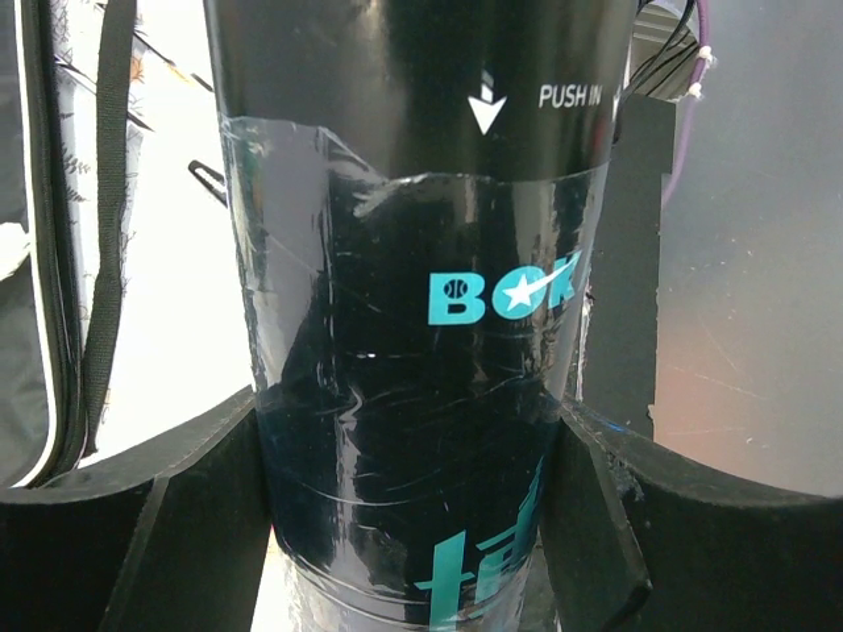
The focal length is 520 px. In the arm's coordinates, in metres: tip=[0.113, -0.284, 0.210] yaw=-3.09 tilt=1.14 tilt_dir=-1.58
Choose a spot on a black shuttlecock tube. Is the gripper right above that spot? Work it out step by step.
Black shuttlecock tube: at (416, 145)
Spot straight below the gripper: (406, 383)
Offset right in the picture: about -0.009 m
Offset up in the picture: about 0.012 m
Picture right, in the arm's axes = (cos(yaw), sin(yaw)) = (cos(-3.09), sin(-3.09)) = (-0.999, -0.052)
Picture up, in the arm's axes = (-sin(yaw), cos(yaw)) = (0.052, -0.999)
Move = offset right * picture right + offset up * picture up = -0.009 * (-0.999, -0.052) + 0.012 * (0.052, -0.999) = (0.010, -0.012) m
Goal = tip + move = (0.113, -0.284) + (0.010, -0.012) = (0.123, -0.296) m
Length of the move = sqrt(0.010^2 + (-0.012)^2) = 0.016 m
Lined up (within 0.02 m)? 0.016 < 0.02, so yes
